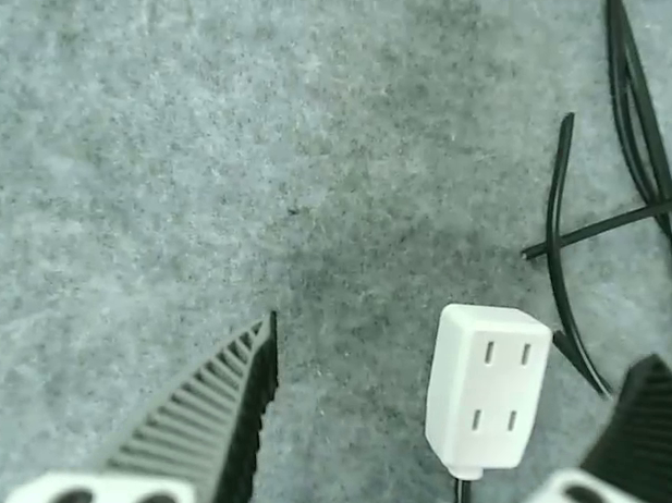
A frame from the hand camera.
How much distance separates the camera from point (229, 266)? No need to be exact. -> about 16 cm
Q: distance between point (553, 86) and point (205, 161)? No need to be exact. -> about 12 cm
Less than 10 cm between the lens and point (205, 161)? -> no
